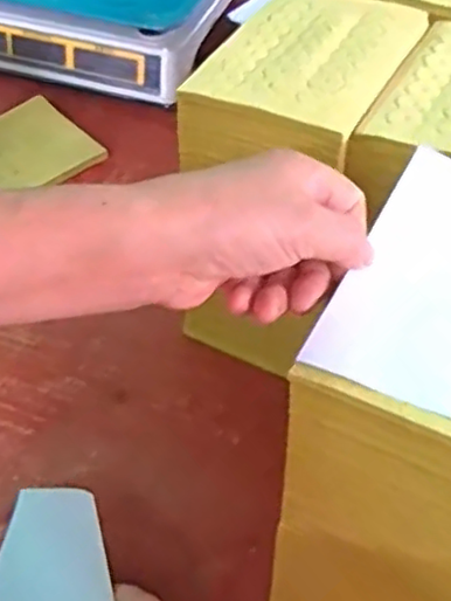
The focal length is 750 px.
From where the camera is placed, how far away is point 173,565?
508mm

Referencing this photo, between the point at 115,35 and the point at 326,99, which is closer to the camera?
the point at 326,99

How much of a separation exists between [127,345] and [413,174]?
0.301 m

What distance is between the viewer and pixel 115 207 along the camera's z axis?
0.301 m

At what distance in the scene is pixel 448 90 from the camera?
0.470 metres

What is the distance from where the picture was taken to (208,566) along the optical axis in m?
0.505

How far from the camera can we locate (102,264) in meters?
0.308

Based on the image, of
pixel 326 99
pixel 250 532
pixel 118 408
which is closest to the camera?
pixel 326 99

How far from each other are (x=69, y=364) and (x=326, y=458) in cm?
29.2

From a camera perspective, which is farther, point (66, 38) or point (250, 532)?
point (66, 38)

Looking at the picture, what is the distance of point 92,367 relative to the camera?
600 mm

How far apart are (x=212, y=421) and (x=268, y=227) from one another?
11.23 inches

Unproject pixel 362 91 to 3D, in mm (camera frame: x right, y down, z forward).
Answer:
(86, -132, 464)

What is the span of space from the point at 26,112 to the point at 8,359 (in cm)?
31.7

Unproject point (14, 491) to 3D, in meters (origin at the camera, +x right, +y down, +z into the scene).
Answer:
(-0.150, 0.134, 0.542)

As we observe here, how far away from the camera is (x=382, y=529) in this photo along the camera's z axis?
1.242 ft

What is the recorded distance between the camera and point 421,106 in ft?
1.511

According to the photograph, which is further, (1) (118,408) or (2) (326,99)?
(1) (118,408)

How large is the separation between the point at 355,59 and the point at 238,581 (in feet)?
1.145

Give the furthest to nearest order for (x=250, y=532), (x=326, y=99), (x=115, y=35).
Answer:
(x=115, y=35), (x=250, y=532), (x=326, y=99)

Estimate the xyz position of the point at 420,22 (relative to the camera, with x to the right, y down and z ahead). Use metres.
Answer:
(0.139, -0.199, 0.523)

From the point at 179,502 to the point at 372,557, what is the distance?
17.3 centimetres

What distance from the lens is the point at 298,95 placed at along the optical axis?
46.0 cm
